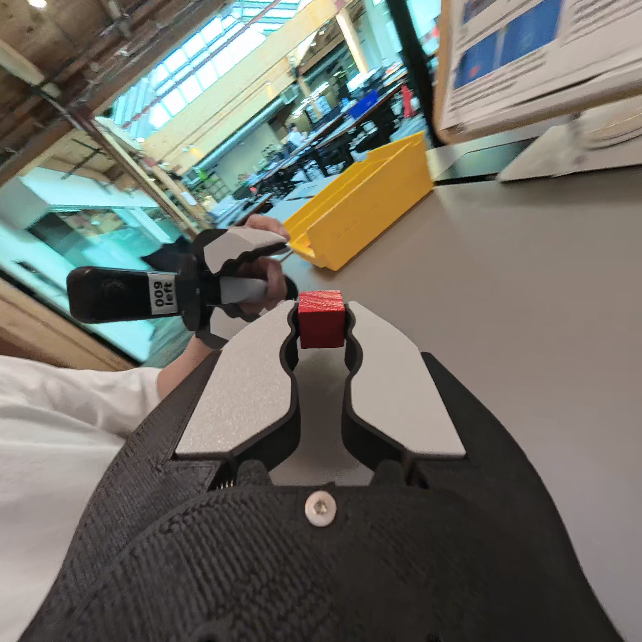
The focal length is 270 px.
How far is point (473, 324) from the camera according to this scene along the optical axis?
10.39 inches

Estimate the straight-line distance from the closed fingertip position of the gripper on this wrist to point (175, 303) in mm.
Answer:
192

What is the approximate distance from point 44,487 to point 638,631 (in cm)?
40.2

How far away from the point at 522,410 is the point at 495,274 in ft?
0.525

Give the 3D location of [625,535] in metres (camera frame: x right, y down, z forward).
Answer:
(0.148, 0.104, 0.131)

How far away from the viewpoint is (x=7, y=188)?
153.19 inches

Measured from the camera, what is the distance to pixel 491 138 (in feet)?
1.803

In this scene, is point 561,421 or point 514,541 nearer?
point 514,541

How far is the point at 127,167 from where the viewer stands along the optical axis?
426.4 cm

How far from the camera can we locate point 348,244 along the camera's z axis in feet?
1.697

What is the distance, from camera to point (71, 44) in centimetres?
342.7

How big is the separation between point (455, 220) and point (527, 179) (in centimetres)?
10.2

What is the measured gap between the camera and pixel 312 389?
334 mm

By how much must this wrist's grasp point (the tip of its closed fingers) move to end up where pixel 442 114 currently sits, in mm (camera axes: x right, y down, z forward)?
(175, -291, 244)

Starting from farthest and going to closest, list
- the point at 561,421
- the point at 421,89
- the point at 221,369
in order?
the point at 421,89
the point at 561,421
the point at 221,369

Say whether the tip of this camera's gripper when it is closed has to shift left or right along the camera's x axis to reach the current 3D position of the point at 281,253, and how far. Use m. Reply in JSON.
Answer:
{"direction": "left", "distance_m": 0.038}

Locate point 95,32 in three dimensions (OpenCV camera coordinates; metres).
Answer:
(-2.933, -3.752, 3.508)

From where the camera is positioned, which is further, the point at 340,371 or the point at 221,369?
the point at 340,371

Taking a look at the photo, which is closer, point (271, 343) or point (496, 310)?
point (271, 343)

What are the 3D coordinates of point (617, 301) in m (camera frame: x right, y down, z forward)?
(0.226, -0.015, 0.205)

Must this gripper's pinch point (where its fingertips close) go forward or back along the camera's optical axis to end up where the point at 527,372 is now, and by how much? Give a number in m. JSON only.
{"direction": "forward", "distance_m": 0.062}

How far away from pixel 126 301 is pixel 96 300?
22 mm

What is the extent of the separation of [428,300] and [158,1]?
5761 mm

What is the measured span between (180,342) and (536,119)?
4113 millimetres

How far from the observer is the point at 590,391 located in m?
0.177

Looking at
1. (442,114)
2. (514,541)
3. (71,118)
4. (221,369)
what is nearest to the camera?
(514,541)

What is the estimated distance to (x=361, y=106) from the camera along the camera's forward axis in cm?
304.5
